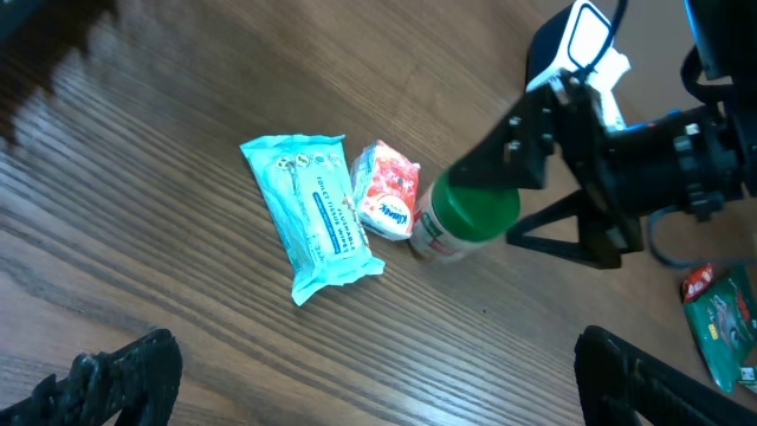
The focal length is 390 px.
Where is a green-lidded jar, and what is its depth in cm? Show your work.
Pixel: (464, 217)
Edges: (417, 209), (503, 233)
Apparent span = sqrt((503 - 417)^2 + (233 - 209)^2) = 89 px
Physical span: about 7.1 cm
Distance from the camera = focal length * physical span / apparent span = 390 * 7.1 / 89 = 31.1 cm
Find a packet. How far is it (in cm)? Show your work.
Pixel: (385, 173)
Edges: (377, 233), (389, 146)
Apparent span = sqrt((389 - 377)^2 + (233 - 146)^2) = 88 px
Physical span: about 7.5 cm
Distance from the camera = focal length * physical span / apparent span = 390 * 7.5 / 88 = 33.2 cm
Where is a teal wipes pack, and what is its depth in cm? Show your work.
Pixel: (298, 163)
Edges: (289, 134), (341, 284)
Apparent span = sqrt((341 - 289)^2 + (284 - 134)^2) = 159 px
Physical span: about 12.0 cm
Distance from the camera = focal length * physical span / apparent span = 390 * 12.0 / 159 = 29.4 cm
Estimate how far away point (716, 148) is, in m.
0.20
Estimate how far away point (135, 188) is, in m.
0.25
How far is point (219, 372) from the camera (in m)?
0.25
